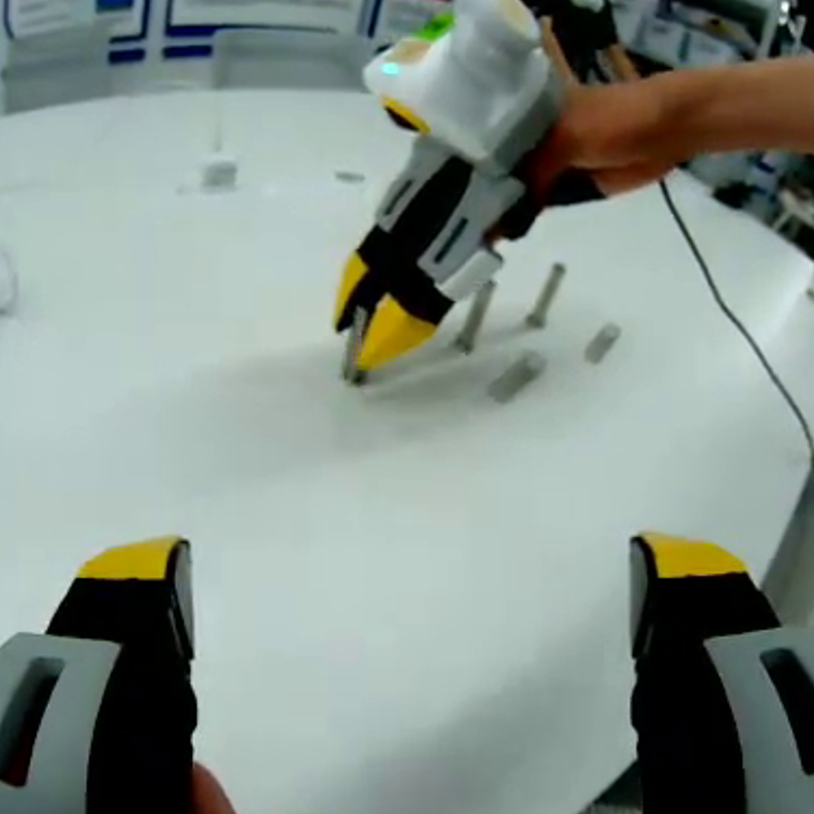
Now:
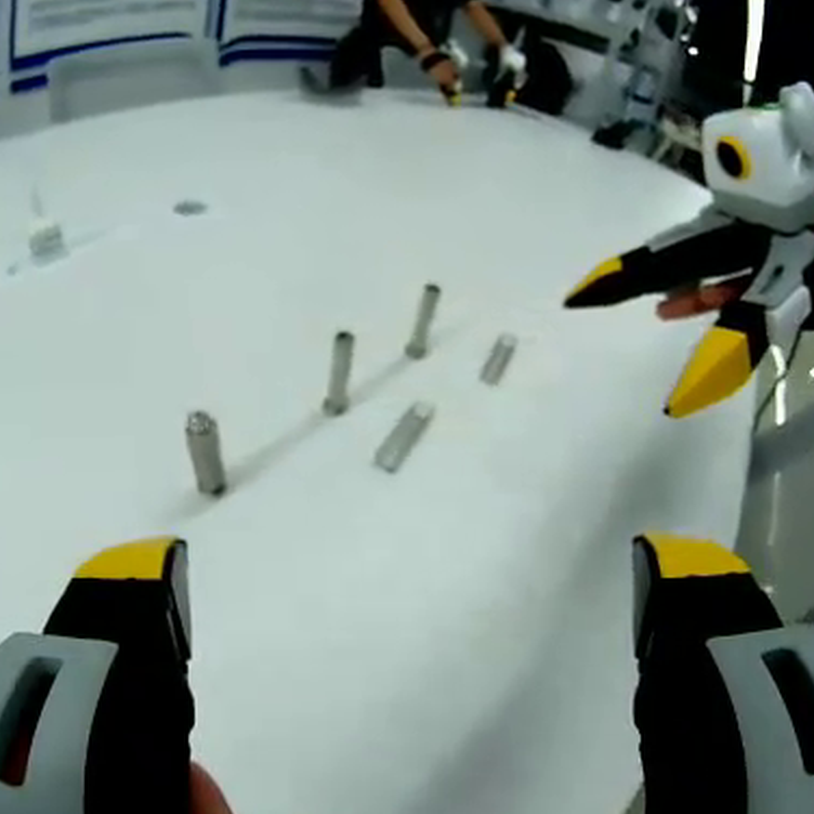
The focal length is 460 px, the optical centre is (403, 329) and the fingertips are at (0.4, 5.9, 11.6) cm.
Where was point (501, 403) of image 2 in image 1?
[599, 375]
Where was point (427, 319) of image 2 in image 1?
[549, 295]
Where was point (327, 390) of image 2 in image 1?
[461, 330]
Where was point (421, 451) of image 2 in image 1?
[528, 393]
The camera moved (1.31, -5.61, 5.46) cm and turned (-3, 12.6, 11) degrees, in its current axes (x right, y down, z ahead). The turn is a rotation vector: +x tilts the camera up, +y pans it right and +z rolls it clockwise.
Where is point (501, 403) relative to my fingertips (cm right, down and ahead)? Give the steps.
Match in image 1: (599, 375)
Lens distortion: small
With the camera's turn undone = (599, 375) rotated by (3, -12.6, -11) degrees = (491, 322)
Disparity in y = 322 - 403 = -81 px
Pixels from centre = 322 - 329 = -7 px
Depth = (focal length * move down - pixels from centre * move ahead) / disparity = (460 * (-5.61) - (-7) * 5.46) / (-81) = (-2580.6 - (-38.22)) / (-81) = -2542.38 / (-81) = 31.4 cm
Right of the camera ~ 6.8 cm
Down from the camera ~ 5.2 cm
From the fingertips = (right, down, depth) - fingertips = (6.8, 5.2, 31.4) - (0.4, 5.9, 11.6) = (6.4, -0.7, 19.8) cm
Between the fingers? no
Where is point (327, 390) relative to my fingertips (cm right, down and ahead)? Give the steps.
Match in image 1: (461, 330)
Lens distortion: small
With the camera's turn undone = (461, 330) rotated by (3, -12.6, -11) degrees = (357, 305)
Disparity in y = 305 - 390 = -85 px
Pixels from centre = 305 - 329 = -24 px
Depth = (focal length * move down - pixels from centre * move ahead) / disparity = (460 * (-5.61) - (-24) * 5.46) / (-85) = (-2580.6 - (-131.04)) / (-85) = -2449.56 / (-85) = 28.8 cm
Right of the camera = (x - centre x) * depth / focal length = (327 - 403) * 28.8 / 460 = -4.8 cm
Down from the camera = (y - centre y) * depth / focal length = (390 - 329) * 28.8 / 460 = 3.8 cm
From the fingertips = (right, down, depth) - fingertips = (-4.8, 3.8, 28.8) - (0.4, 5.9, 11.6) = (-5.2, -2.1, 17.2) cm
Between the fingers? no
